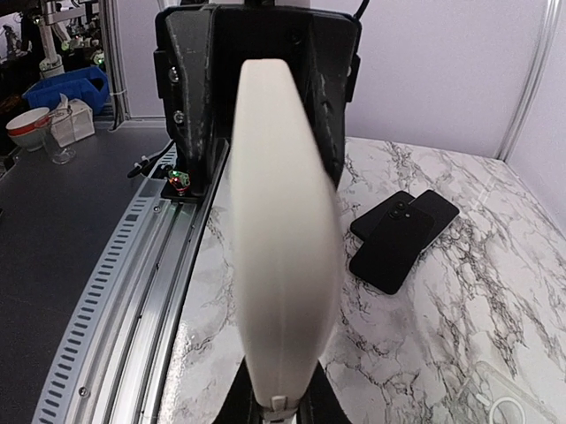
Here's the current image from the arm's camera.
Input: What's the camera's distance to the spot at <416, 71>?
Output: Around 23.5 inches.
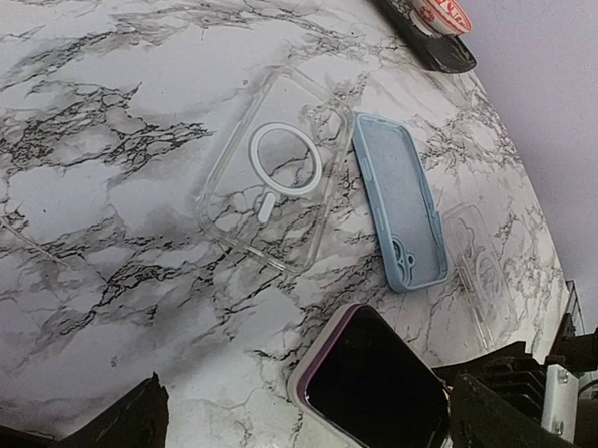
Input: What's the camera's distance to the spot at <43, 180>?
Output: Around 5.6 inches.
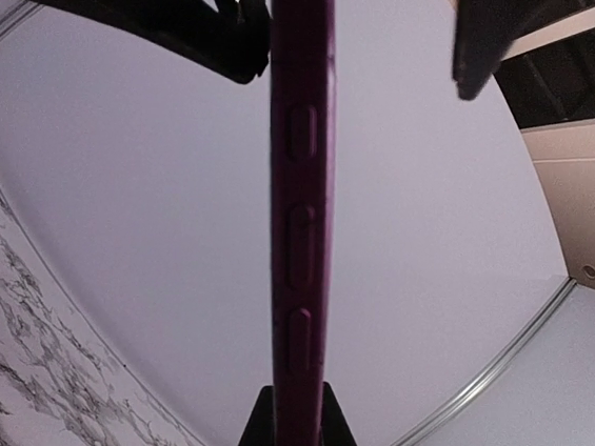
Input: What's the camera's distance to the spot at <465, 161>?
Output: Around 27.4 inches.
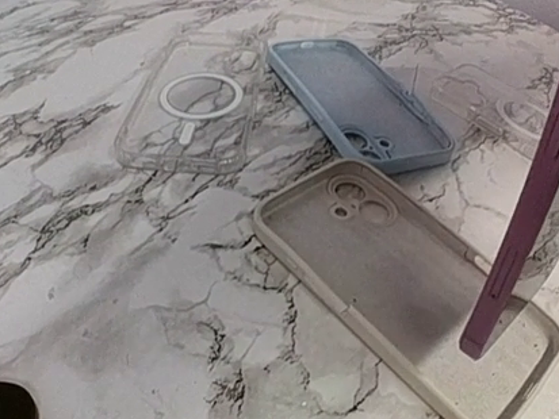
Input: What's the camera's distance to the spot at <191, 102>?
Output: Around 11.4 inches.
